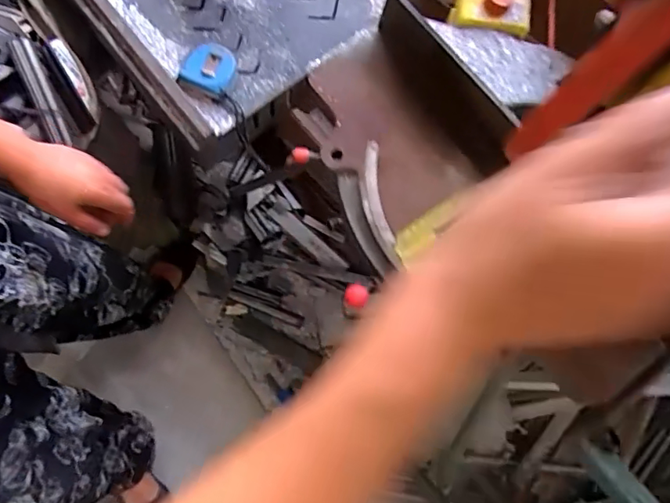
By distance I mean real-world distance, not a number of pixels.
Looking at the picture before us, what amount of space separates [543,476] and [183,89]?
1.157 metres

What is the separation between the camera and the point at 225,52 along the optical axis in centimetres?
72.4

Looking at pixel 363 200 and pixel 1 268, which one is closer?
pixel 1 268

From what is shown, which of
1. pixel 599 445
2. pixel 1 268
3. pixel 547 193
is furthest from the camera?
pixel 599 445

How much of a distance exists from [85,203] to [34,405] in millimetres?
273

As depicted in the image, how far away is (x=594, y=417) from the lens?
676 mm

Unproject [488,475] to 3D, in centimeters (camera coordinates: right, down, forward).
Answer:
(35.9, 52.7, 129.4)

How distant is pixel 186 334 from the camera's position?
1356mm

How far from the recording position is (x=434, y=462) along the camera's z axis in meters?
1.252

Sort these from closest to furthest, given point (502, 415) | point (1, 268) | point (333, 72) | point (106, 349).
point (1, 268), point (333, 72), point (502, 415), point (106, 349)

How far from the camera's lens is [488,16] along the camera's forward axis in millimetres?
778

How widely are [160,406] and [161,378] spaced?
6.8cm

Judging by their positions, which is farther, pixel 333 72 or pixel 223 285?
pixel 223 285

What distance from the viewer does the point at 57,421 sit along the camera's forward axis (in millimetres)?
691

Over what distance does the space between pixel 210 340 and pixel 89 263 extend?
65.0cm

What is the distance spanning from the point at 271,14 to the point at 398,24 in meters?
0.186

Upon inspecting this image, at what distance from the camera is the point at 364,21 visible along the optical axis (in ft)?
2.570

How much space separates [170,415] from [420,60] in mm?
1007

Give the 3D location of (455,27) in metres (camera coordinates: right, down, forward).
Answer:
(0.170, -0.316, 0.775)

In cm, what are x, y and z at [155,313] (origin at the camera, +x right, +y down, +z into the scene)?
(-40.5, 14.0, 119.2)

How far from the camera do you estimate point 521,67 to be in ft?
2.530

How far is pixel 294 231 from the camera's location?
1326 millimetres
